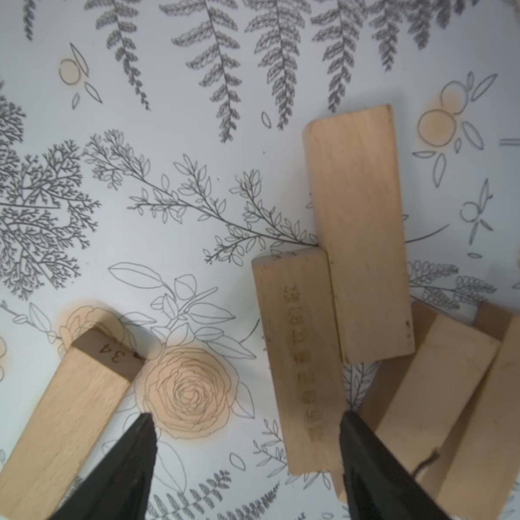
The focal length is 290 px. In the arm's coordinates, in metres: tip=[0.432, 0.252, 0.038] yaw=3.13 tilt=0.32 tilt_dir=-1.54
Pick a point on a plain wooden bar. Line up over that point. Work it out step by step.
Plain wooden bar: at (99, 367)
Going straight down, the gripper lands at: (246, 384)
Gap right in the picture ≈ -0.052 m
Gap up in the picture ≈ 0.014 m
Picture right, in the arm's axes = (cos(yaw), sin(yaw)) = (cos(3.13), sin(3.13)) = (-1.000, 0.012)
Picture up, in the arm's axes = (-sin(yaw), cos(yaw)) = (-0.012, -1.000)
Move = gap right × picture right + gap up × picture up = -0.052 × (-1.000, 0.012) + 0.014 × (-0.012, -1.000) = (0.052, -0.015) m
Target = tip + move = (0.432, 0.252) + (0.052, -0.015) = (0.484, 0.237) m
Length of the move = √(0.052² + (-0.015)²) = 0.054 m
Lined up before moving (within 0.02 m)? 0.054 ≥ 0.02, so no
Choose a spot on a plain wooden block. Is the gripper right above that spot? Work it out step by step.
Plain wooden block: at (350, 141)
Going straight down, the gripper lands at: (246, 384)
Gap right in the picture ≈ 0.032 m
Gap up in the picture ≈ 0.086 m
Picture right, in the arm's axes = (cos(yaw), sin(yaw)) = (cos(3.13), sin(3.13)) = (-1.000, 0.012)
Picture up, in the arm's axes = (-sin(yaw), cos(yaw)) = (-0.012, -1.000)
Move = gap right × picture right + gap up × picture up = 0.032 × (-1.000, 0.012) + 0.086 × (-0.012, -1.000) = (-0.033, -0.086) m
Target = tip + move = (0.432, 0.252) + (-0.033, -0.086) = (0.399, 0.166) m
Length of the move = √((-0.033)² + (-0.086)²) = 0.092 m
Lined up (within 0.02 m)? 0.092 ≥ 0.02, so no
